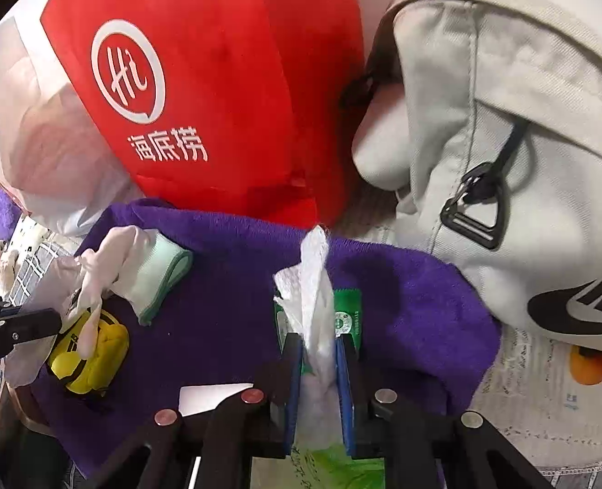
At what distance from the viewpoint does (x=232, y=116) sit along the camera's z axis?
0.452 ft

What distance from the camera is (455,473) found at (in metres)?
0.05

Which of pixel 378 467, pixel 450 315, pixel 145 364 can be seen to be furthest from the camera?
pixel 145 364

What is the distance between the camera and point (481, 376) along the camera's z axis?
0.10m

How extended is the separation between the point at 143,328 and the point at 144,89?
17.3 cm

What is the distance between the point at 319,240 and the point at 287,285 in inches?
1.12

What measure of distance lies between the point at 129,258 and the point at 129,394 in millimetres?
115

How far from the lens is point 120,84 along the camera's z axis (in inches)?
5.57

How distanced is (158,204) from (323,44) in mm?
201

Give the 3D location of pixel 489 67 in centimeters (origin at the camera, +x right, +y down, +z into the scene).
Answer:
(7.2, -7.4, 7.6)

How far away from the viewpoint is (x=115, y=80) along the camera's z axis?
0.14 metres

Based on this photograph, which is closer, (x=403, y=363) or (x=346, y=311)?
(x=403, y=363)

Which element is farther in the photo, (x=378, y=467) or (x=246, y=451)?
(x=378, y=467)

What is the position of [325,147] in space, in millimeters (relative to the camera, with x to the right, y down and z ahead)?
(14, -58, 161)

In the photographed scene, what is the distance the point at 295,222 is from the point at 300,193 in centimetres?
2.5

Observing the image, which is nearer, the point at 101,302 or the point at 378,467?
the point at 378,467

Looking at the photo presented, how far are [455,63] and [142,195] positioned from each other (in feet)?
1.08

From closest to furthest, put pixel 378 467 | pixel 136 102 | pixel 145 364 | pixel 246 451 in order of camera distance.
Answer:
pixel 246 451
pixel 378 467
pixel 136 102
pixel 145 364

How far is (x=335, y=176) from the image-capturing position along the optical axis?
0.18m

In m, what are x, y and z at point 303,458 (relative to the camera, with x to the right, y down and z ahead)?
(-0.001, 0.076, 0.080)

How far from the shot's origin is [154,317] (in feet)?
0.64

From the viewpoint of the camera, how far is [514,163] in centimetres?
9.1

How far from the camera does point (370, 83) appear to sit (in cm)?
16.7
